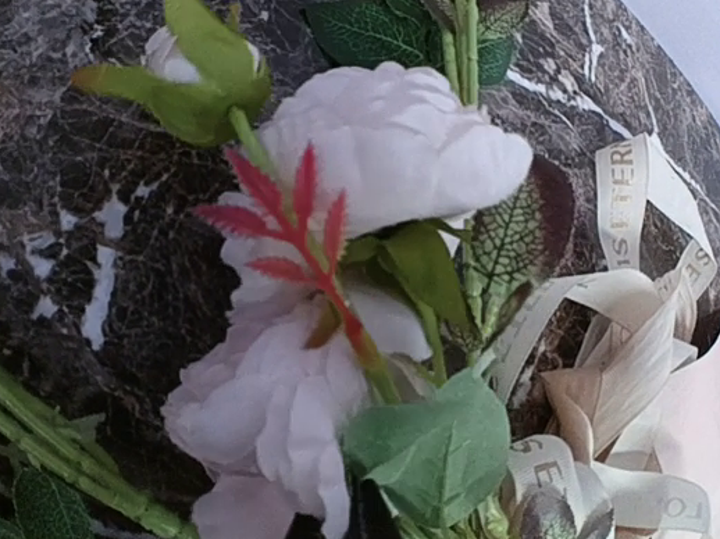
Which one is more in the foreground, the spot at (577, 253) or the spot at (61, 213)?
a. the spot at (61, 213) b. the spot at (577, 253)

a

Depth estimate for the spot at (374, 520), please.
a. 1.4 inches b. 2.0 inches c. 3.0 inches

c

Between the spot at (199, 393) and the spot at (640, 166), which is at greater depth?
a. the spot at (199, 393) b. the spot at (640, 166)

b

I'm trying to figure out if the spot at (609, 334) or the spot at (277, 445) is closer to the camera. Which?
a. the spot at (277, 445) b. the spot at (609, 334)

a

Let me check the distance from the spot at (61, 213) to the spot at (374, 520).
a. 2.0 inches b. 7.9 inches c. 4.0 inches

c

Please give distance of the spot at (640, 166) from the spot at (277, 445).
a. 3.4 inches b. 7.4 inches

b

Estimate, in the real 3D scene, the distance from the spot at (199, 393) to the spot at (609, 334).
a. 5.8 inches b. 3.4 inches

a

